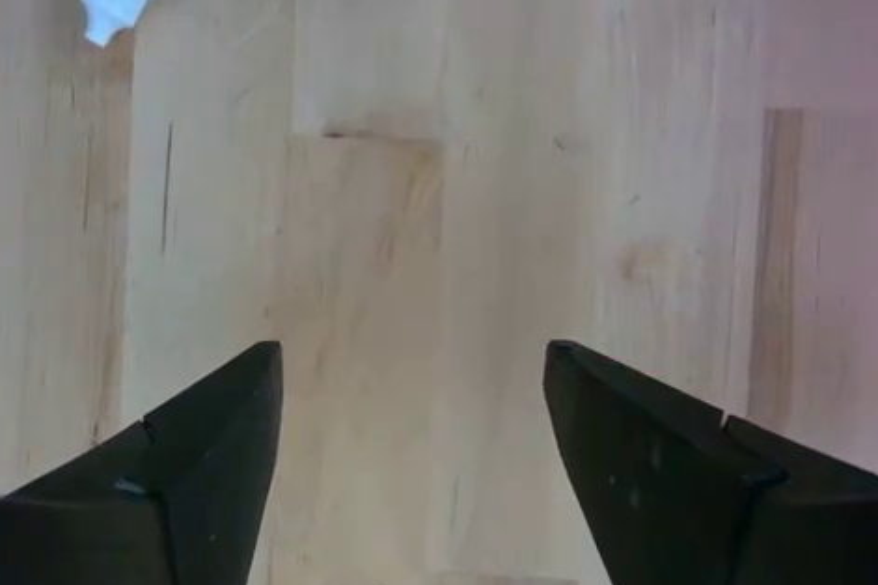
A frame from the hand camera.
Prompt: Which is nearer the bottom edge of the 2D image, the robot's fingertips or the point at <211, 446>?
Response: The point at <211, 446> is nearer the bottom of the 2D image than the robot's fingertips.

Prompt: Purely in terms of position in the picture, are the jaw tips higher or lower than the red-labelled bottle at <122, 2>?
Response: The jaw tips are lower in the picture.

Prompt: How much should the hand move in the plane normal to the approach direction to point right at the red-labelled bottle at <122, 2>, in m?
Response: It's 0.077 m to the left and 0.067 m up.

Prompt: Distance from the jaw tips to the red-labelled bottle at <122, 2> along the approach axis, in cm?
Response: The red-labelled bottle at <122, 2>: 7.9 cm.

